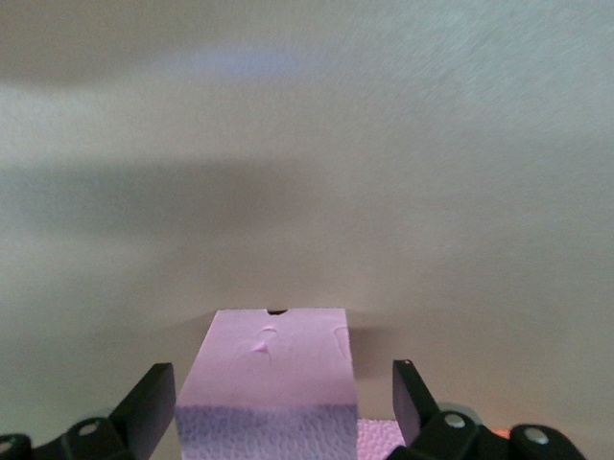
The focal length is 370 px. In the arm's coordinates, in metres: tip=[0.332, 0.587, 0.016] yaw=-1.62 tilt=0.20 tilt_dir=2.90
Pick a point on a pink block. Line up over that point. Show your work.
Pink block: at (269, 369)
Where the gripper would land: (284, 366)
Gap right in the image ≈ -0.003 m
Gap up in the image ≈ 0.018 m
Image right, in the arm's axes = (cos(yaw), sin(yaw)) = (cos(-1.62), sin(-1.62)) = (-0.049, -0.999)
Image up, in the arm's axes = (-sin(yaw), cos(yaw)) = (0.999, -0.049)
Move = gap right * image right + gap up * image up = -0.003 * (-0.049, -0.999) + 0.018 * (0.999, -0.049) = (0.018, 0.002) m
Target = tip + move = (0.332, 0.587) + (0.018, 0.002) = (0.350, 0.589) m
Distance to move = sqrt(0.018^2 + 0.002^2) = 0.018 m
Lined up before the move (within 0.02 m)? 0.018 < 0.02, so yes
